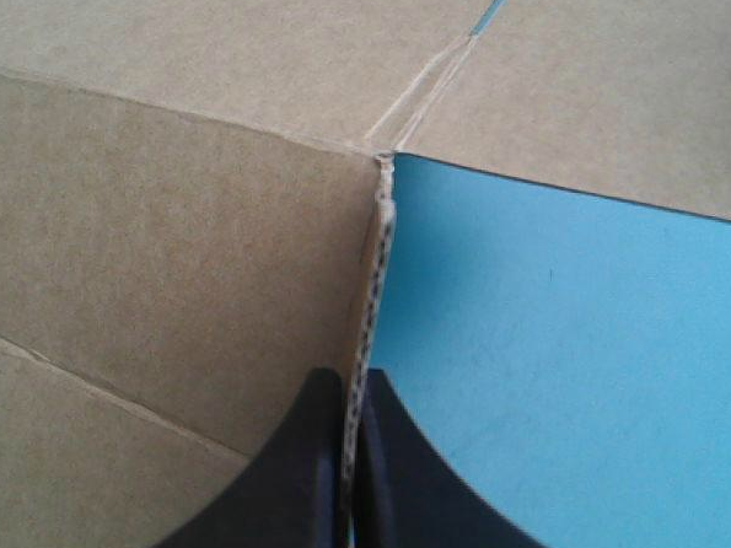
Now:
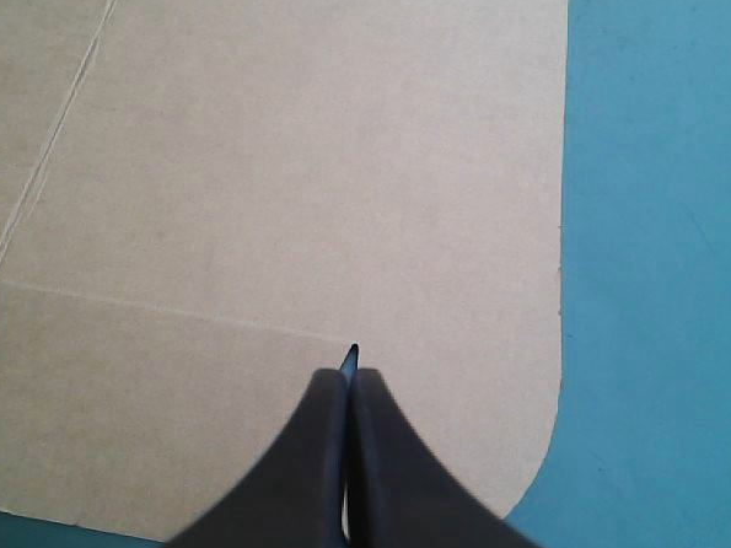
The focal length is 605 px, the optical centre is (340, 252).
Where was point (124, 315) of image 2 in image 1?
out of view
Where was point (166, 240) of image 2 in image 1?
out of view
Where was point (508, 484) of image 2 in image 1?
out of view
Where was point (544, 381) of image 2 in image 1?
out of view
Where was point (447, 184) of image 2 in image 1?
out of view
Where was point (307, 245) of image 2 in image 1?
out of view
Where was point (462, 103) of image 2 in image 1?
out of view
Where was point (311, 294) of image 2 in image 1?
out of view
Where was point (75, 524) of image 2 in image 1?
out of view
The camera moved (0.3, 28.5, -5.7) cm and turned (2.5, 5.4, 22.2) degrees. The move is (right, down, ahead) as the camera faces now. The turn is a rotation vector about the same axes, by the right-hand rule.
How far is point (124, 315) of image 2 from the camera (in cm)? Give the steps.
In image 1: out of view, so can't triangulate
Depth ~ 29.4 cm
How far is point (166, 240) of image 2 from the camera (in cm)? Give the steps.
In image 1: out of view, so can't triangulate
Depth ~ 31.1 cm
